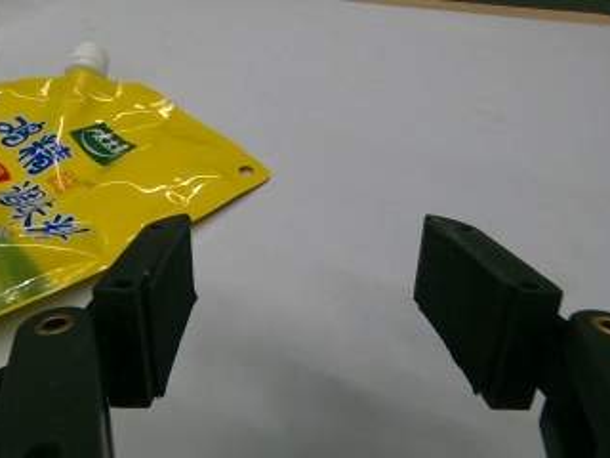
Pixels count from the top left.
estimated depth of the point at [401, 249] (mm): 202
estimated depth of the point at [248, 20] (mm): 396
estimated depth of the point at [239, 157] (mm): 243
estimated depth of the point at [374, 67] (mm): 335
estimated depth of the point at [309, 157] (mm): 248
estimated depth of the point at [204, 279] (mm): 181
